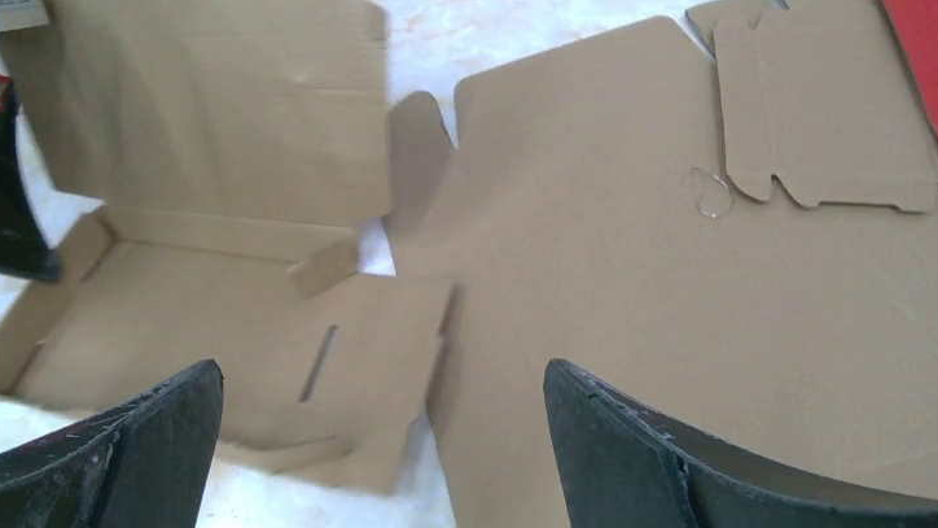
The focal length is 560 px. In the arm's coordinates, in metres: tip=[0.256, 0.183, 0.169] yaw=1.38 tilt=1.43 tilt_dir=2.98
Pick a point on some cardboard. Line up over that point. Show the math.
Cardboard: pixel (758, 318)
Spot straight below the gripper: (453, 496)
Error right in the picture ≈ 0.164 m
Error up in the picture ≈ 0.080 m
Picture right, in the arm's axes = (cos(yaw), sin(yaw)) = (cos(1.38), sin(1.38)) = (0.190, 0.982)
Picture up, in the arm's axes = (-sin(yaw), cos(yaw)) = (-0.982, 0.190)
Move = error right * picture right + error up * picture up = 0.164 * (0.190, 0.982) + 0.080 * (-0.982, 0.190) = (-0.047, 0.176) m
New position = tip + move = (0.256, 0.183) + (-0.047, 0.176) = (0.209, 0.359) m
Length of the move = sqrt((-0.047)^2 + 0.176^2) = 0.182 m
Lined up to begin with (within 0.02 m)? 0.182 >= 0.02, so no
